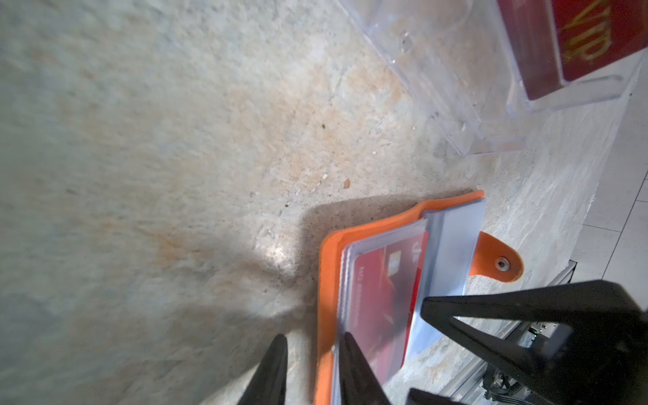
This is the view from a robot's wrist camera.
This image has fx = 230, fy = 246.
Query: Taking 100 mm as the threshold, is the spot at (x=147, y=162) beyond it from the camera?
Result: no
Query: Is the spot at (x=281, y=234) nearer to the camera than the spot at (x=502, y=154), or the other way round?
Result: spot at (x=281, y=234)
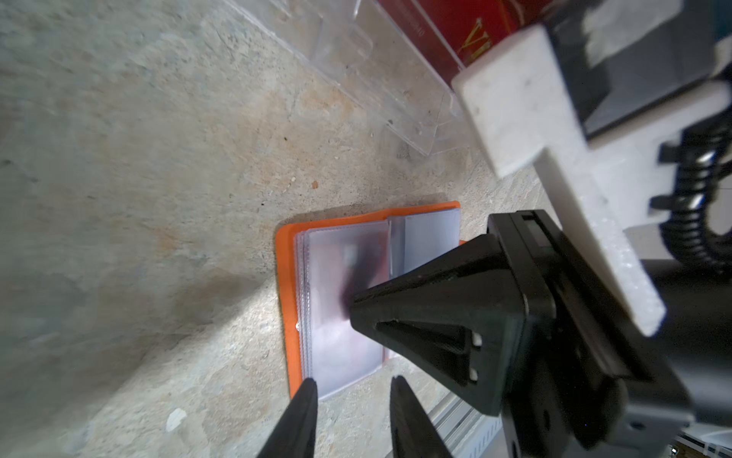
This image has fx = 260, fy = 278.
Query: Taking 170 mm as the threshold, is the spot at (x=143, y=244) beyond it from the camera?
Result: no
